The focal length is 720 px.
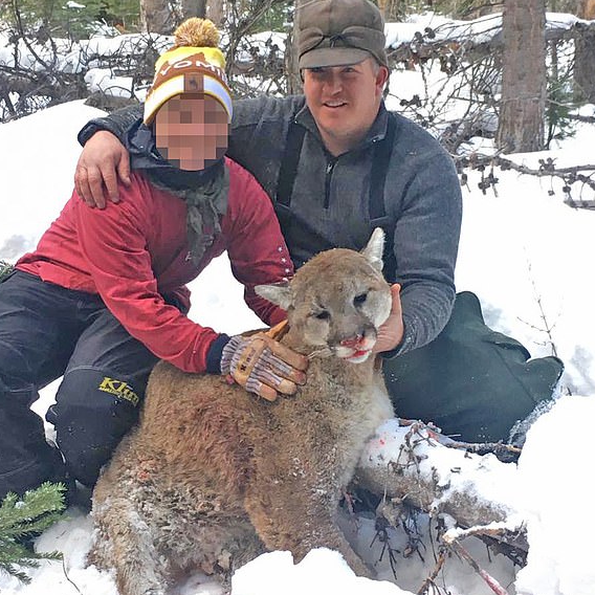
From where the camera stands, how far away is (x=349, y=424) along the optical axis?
10.7 ft

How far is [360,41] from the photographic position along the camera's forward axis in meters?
3.57

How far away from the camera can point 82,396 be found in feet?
11.0

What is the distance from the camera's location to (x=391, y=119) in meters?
3.85

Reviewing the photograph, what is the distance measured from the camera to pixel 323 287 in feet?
10.5

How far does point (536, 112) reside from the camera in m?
8.33

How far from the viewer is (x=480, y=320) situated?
4.04m

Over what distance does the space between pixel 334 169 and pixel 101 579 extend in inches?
89.7

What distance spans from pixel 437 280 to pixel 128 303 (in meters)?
1.47

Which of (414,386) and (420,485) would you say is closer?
(420,485)

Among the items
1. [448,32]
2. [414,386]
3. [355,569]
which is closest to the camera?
[355,569]

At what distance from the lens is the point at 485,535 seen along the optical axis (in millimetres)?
2836

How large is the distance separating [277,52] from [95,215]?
257 inches

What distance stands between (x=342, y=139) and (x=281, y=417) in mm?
1497

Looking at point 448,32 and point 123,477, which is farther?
point 448,32

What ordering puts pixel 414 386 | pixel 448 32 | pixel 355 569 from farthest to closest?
pixel 448 32
pixel 414 386
pixel 355 569

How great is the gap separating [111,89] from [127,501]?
681 centimetres

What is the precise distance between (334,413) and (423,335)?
548 millimetres

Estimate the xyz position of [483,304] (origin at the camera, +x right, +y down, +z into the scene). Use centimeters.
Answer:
(121, 4, 473)

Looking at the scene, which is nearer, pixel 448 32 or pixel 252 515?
pixel 252 515

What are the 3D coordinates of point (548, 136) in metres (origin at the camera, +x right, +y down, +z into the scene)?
(3.23, -2.07, 9.32)

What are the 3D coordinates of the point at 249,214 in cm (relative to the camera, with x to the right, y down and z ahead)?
(-25, -43, 370)

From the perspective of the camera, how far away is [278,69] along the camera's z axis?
9054mm
